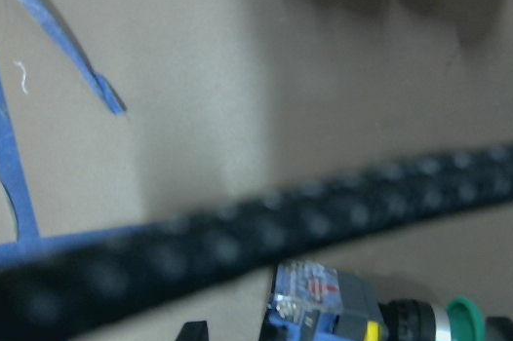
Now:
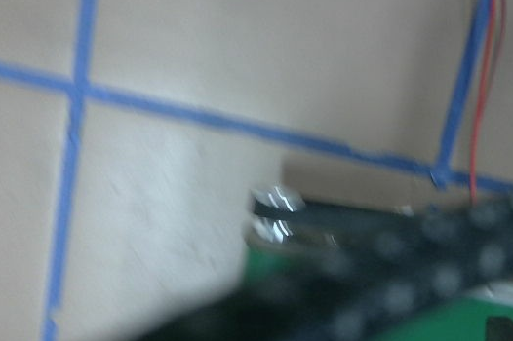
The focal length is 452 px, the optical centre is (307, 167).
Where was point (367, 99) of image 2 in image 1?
out of view
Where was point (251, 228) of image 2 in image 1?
out of view
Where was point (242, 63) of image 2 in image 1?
out of view
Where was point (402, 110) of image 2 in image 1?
out of view
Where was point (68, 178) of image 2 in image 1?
out of view
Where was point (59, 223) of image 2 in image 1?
out of view
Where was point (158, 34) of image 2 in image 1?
out of view
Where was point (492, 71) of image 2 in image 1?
out of view
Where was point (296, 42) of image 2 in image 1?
out of view
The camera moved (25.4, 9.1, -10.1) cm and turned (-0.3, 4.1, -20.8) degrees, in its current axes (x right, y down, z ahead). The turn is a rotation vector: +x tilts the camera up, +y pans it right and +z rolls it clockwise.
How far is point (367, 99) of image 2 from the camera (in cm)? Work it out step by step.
Same point in image 1: out of view, so can't triangulate
Depth by eye: about 29.2 cm
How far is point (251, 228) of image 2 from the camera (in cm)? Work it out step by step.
Same point in image 1: out of view, so can't triangulate
Depth by eye: about 24.0 cm
